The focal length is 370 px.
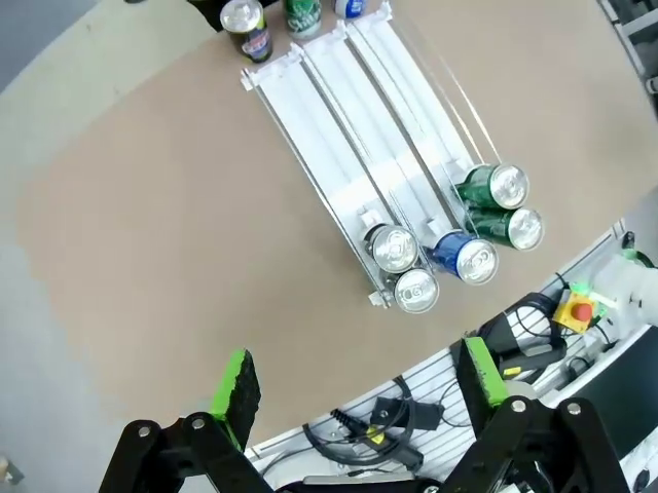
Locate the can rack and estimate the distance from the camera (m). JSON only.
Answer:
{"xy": [340, 154], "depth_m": 0.500}

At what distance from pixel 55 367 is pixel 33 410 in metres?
0.28

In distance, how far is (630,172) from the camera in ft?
1.74

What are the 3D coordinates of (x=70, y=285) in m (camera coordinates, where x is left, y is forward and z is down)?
(0.444, 0.512, 0.036)

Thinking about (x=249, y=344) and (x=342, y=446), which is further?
(x=342, y=446)

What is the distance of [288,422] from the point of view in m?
0.57

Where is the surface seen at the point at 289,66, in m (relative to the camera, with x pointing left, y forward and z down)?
(0.065, 0.475, -0.281)

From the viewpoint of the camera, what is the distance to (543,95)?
19.73 inches

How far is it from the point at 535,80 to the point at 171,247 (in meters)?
0.64

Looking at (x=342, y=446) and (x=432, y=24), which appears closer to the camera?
(x=432, y=24)

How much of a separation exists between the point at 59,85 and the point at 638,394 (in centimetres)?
245.9

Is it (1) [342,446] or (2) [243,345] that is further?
(1) [342,446]

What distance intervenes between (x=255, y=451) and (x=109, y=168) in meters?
0.64

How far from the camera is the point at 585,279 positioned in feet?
2.32

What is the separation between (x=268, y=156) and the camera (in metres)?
0.50

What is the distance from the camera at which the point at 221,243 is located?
518 millimetres

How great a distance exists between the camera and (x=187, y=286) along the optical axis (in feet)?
1.72

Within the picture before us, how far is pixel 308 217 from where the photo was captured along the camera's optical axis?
0.52 meters
